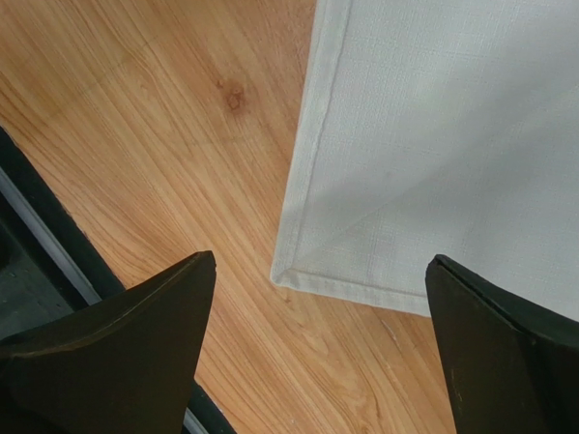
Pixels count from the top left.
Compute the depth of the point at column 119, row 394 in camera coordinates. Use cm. 8.6 cm
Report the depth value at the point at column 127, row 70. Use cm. 19.3 cm
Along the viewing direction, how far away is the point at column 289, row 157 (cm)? 18.6 cm
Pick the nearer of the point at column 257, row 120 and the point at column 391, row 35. the point at column 391, row 35
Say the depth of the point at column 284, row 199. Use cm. 19.1 cm
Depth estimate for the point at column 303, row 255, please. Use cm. 19.8 cm
